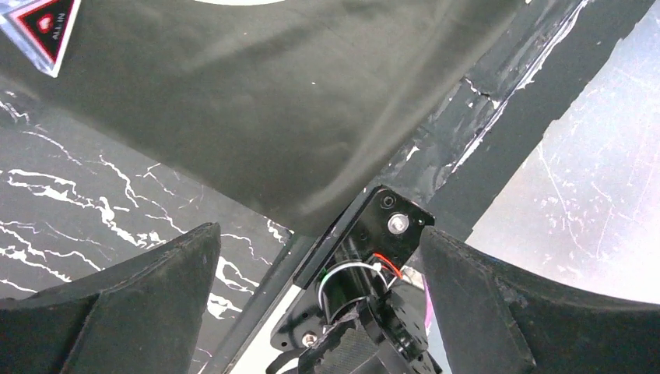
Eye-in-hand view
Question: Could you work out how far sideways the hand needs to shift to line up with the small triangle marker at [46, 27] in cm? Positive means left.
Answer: 16.6

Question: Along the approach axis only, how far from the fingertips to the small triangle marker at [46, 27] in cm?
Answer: 12.2

